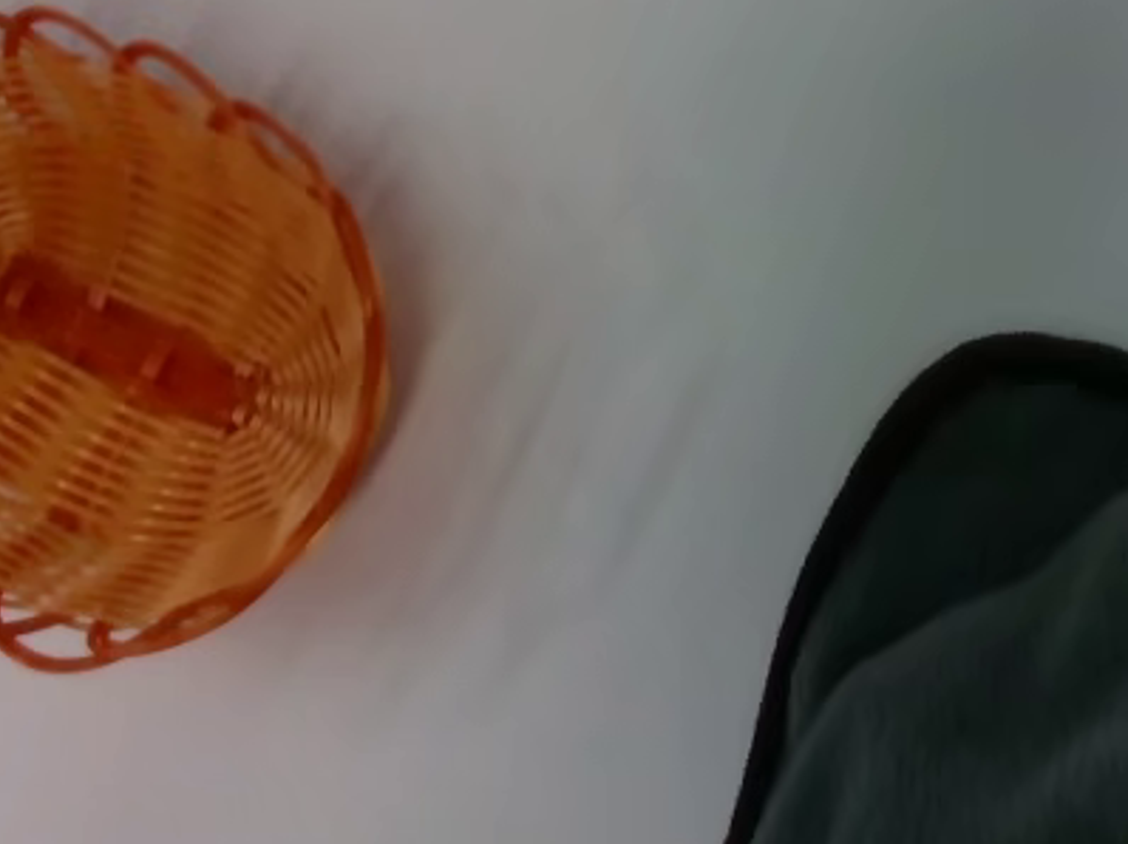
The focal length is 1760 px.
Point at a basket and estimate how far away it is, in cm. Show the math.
Location: (120, 344)
Endpoints: (119, 49), (119, 658)
Size in pixels = 658 − 49 = 609 px
Real size ≈ 13.0 cm
Depth = focal length × real size / size in pixels = 1760 × 13.0 / 609 = 37.6 cm
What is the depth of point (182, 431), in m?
0.372
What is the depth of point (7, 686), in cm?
37.8
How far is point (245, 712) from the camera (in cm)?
37.1
